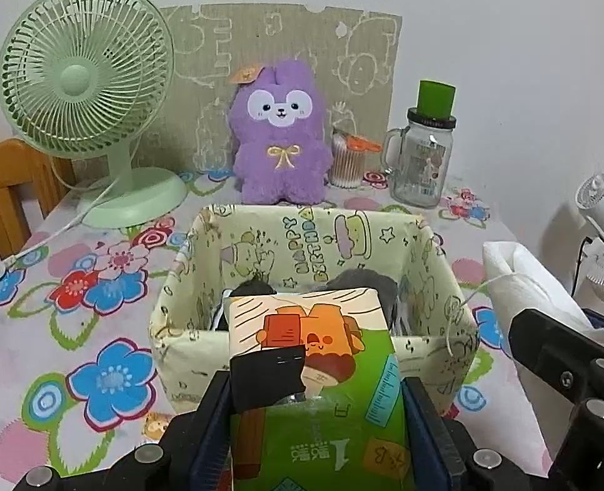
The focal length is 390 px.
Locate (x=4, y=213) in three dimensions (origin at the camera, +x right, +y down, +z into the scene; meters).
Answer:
(-0.583, -0.079, 0.587)

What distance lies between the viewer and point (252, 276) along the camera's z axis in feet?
1.149

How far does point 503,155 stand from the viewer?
67.0 centimetres

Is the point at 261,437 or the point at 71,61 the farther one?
the point at 71,61

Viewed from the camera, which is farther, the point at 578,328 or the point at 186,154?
the point at 186,154

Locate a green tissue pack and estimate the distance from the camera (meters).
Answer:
(316, 377), 0.104 meters

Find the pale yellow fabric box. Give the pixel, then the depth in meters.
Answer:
[428, 271], 0.288 meters

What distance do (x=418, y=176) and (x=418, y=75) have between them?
0.199m

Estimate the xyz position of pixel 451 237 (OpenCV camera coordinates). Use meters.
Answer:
(0.200, -0.013, 0.491)

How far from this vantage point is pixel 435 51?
56.1 centimetres

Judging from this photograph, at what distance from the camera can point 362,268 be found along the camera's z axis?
34.4 centimetres

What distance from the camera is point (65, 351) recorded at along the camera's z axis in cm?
29.6

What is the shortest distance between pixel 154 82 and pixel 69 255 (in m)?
0.232

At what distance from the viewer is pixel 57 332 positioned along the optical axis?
31.4 centimetres

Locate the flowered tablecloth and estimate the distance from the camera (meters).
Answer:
(72,319), 0.331 meters

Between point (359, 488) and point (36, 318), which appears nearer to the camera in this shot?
point (359, 488)

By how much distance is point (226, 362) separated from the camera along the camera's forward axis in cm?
19.7

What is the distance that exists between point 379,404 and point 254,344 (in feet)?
0.133

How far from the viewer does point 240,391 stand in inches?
3.98

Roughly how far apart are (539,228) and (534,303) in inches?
31.75
